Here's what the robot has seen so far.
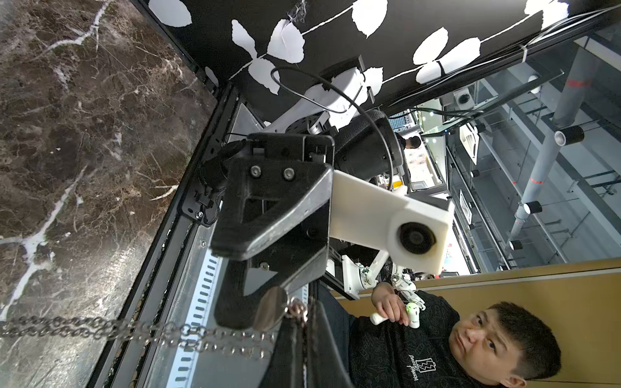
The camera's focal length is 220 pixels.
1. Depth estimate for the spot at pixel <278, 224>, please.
Approx. 92 millimetres.
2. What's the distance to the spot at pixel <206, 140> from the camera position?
Approx. 487 millimetres.
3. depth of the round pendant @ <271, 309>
Approx. 98 millimetres.
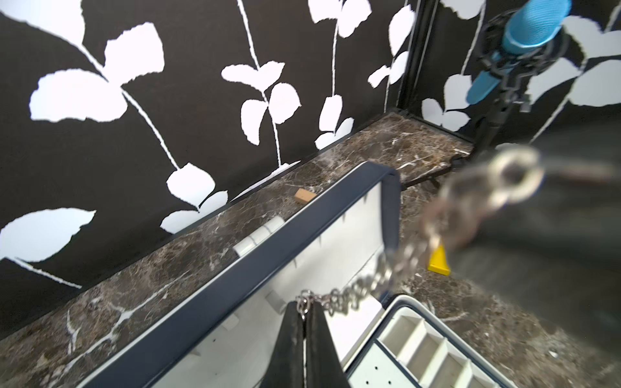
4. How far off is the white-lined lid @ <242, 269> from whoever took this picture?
Approx. 127 millimetres.
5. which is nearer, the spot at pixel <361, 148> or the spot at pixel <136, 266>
The spot at pixel <136, 266>.
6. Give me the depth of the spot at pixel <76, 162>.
Approx. 298 millimetres.
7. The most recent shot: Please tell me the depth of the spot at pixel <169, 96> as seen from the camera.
Approx. 323 millimetres.
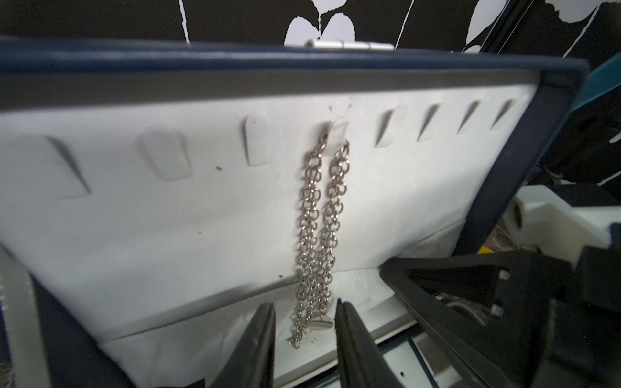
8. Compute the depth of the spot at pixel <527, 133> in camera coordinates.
Approx. 118 millimetres.
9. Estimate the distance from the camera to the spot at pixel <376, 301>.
Approx. 148 millimetres.
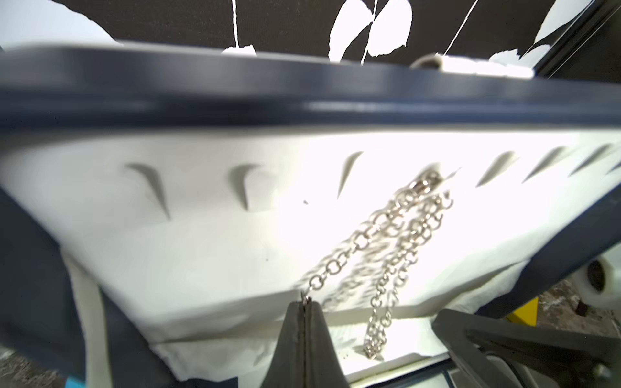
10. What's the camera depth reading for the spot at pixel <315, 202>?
Approx. 65 millimetres.
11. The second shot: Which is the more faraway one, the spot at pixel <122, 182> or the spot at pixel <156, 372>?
The spot at pixel <122, 182>.
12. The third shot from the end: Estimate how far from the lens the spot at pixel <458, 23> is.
Approx. 518 millimetres.
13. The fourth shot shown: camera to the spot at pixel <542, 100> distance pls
Approx. 61 millimetres.
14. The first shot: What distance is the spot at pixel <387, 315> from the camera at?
Approx. 700 millimetres.
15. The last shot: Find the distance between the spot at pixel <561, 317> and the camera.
Approx. 259 millimetres.
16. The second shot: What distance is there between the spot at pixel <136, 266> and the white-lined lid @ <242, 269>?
Approx. 374 millimetres.
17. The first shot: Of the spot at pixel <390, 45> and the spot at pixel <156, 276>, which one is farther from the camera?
The spot at pixel <390, 45>.
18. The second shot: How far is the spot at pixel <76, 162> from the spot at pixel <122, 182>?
Approx. 57 millimetres.
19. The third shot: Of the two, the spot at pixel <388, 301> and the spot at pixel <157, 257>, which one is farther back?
The spot at pixel <388, 301>.
